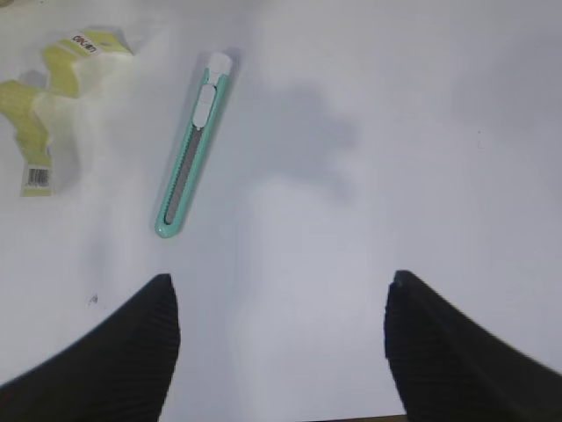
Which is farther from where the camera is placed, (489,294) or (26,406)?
(489,294)

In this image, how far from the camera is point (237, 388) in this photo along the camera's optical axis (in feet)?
0.973

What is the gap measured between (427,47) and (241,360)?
0.243 m

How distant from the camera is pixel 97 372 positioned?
0.073m

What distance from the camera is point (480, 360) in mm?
76

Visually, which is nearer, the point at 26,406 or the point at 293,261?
the point at 26,406

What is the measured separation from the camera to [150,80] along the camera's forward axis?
0.291m

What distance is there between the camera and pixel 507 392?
66 millimetres

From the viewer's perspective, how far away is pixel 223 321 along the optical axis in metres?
0.295

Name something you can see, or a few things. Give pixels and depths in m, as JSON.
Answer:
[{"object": "waste paper", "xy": [32, 134], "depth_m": 0.277}, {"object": "teal knife", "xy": [193, 158], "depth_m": 0.284}]

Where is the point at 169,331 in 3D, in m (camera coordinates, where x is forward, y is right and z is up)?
(0.110, -0.029, -0.035)

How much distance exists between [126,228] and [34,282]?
7.4cm

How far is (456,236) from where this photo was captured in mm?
288

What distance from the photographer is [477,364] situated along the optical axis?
7.5 centimetres

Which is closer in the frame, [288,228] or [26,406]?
[26,406]

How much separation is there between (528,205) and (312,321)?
0.531 ft

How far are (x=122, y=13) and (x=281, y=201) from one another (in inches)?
6.47

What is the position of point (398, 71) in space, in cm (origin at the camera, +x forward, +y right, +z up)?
(28.5, 7.6, 8.1)
